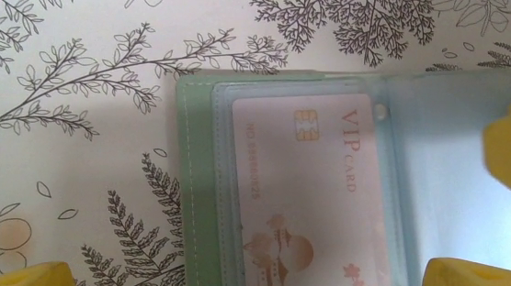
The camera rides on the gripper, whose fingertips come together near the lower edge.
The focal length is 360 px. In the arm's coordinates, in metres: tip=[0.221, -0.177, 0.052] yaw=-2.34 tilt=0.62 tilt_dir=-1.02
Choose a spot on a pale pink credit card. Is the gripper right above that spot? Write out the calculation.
Pale pink credit card: at (315, 252)
Going straight down, the gripper lands at: (235, 257)
Error right in the image ≈ 0.029 m
Error up in the image ≈ 0.000 m
Image right, in the arm's axes = (cos(yaw), sin(yaw)) = (cos(-2.34), sin(-2.34)) = (-0.696, -0.718)
Image up, in the arm's axes = (-sin(yaw), cos(yaw)) = (0.718, -0.696)
Move = error right * image right + error up * image up = 0.029 * (-0.696, -0.718) + 0.000 * (0.718, -0.696) = (-0.020, -0.021) m
Target = tip + move = (0.221, -0.177) + (-0.020, -0.021) = (0.201, -0.198) m
Distance to move = sqrt((-0.020)^2 + (-0.021)^2) = 0.029 m
Lined up (within 0.02 m)? 0.029 >= 0.02, so no
